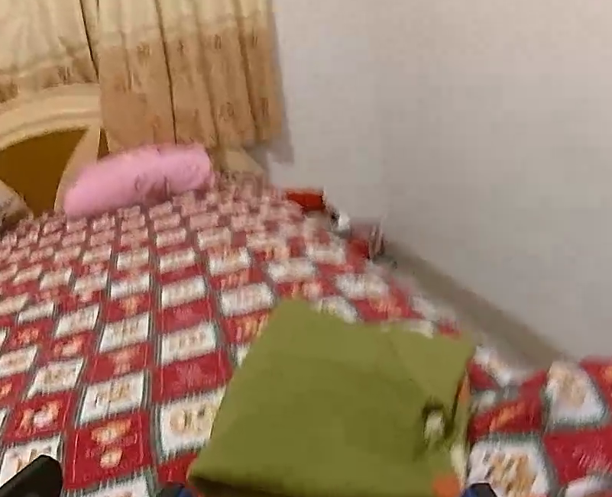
The spot at (324, 486) lies at roughly 0.31 m from the camera.
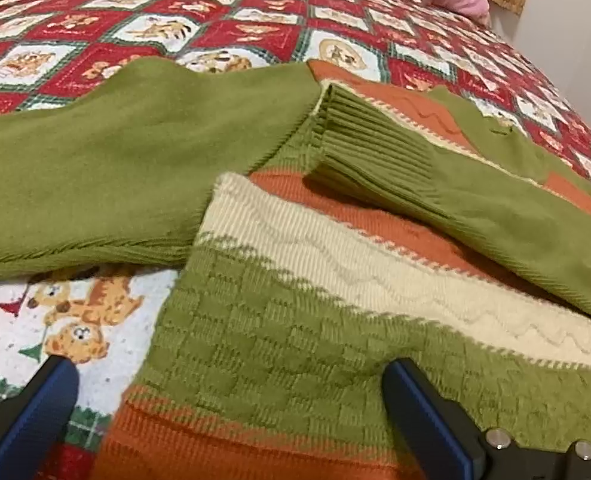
The spot at (0, 245) lies at roughly 0.11 m from the camera.
